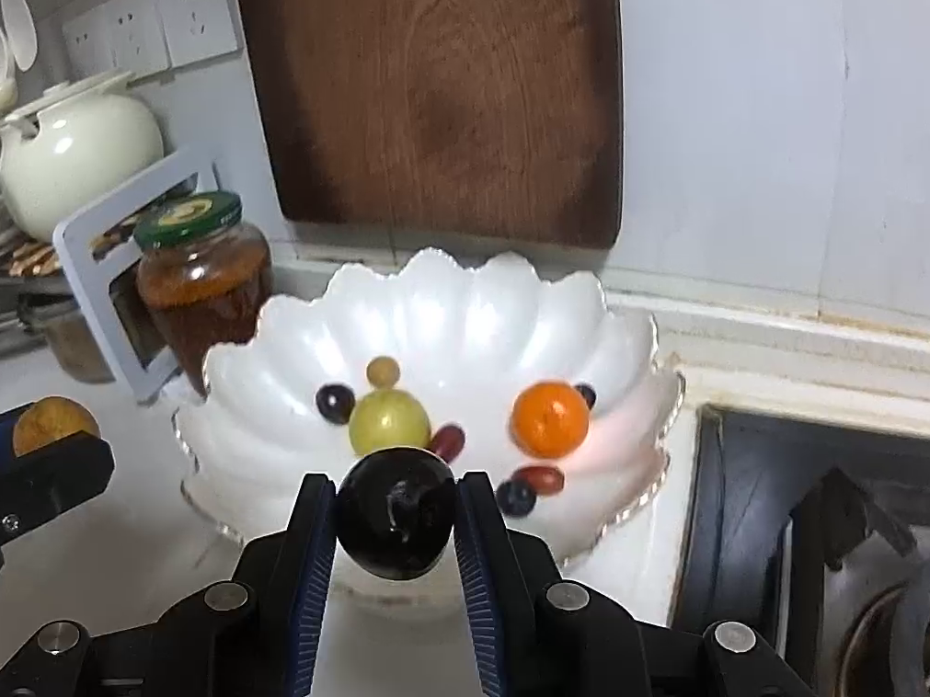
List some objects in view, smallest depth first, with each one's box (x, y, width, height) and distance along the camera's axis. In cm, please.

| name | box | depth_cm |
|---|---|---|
| dark blueberry | [496, 477, 42, 41] | 28.6 |
| orange fruit | [511, 382, 80, 77] | 30.5 |
| green fruit | [349, 389, 82, 66] | 31.8 |
| glass jar | [133, 191, 138, 204] | 36.9 |
| dark blueberry | [316, 383, 40, 43] | 36.9 |
| white scalloped bowl | [175, 249, 508, 360] | 41.7 |

